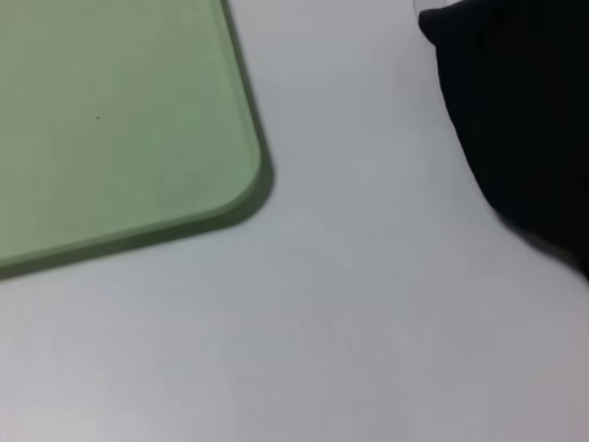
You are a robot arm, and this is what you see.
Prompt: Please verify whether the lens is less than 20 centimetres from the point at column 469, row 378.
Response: No.

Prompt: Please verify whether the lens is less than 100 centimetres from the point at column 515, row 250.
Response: Yes.

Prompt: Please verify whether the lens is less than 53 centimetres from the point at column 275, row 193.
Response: Yes.

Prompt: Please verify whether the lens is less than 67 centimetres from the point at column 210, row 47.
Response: Yes.

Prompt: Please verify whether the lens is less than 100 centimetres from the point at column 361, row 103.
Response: Yes.

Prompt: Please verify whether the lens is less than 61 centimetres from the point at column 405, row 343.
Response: Yes.

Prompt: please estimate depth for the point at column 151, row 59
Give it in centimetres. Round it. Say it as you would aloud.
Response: Forty-four centimetres.

